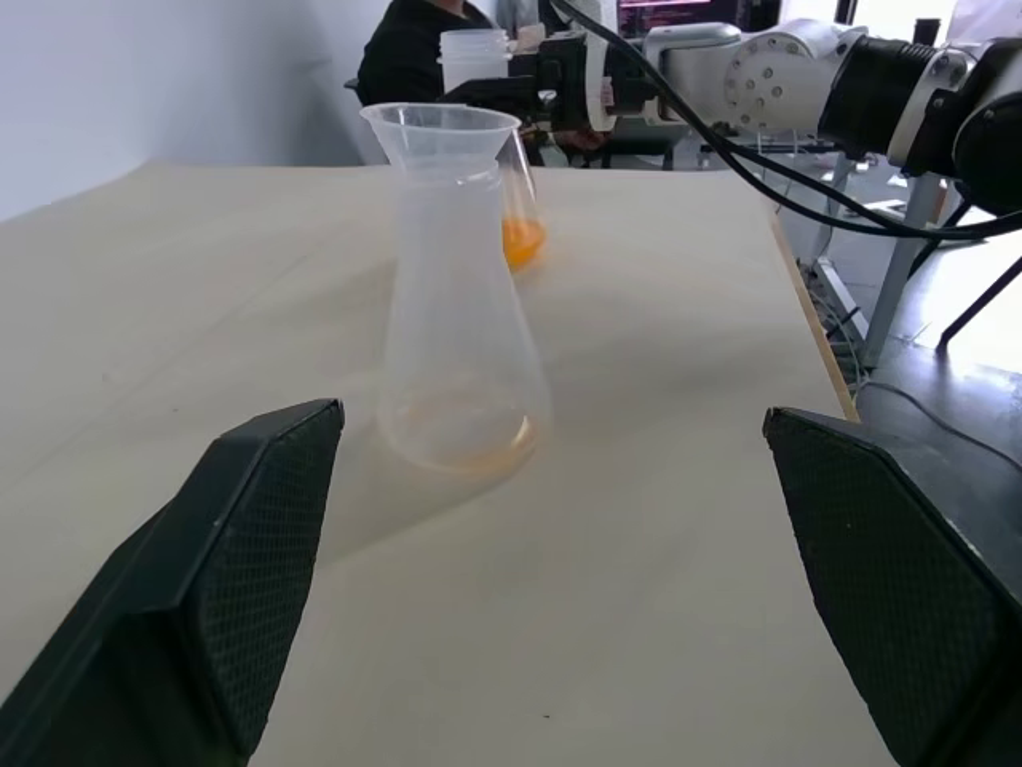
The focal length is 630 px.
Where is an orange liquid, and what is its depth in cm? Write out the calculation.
Pixel: (522, 235)
Endpoints: (524, 219), (524, 266)
Apparent size = 266 - 219 = 47 px
Actual size: about 3.3 cm
Distance from the camera = focal length * actual size / apparent size = 630 * 3.3 / 47 = 44.2 cm
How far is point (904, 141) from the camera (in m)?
0.31
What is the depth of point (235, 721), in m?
0.06
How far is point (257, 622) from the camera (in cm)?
6.8
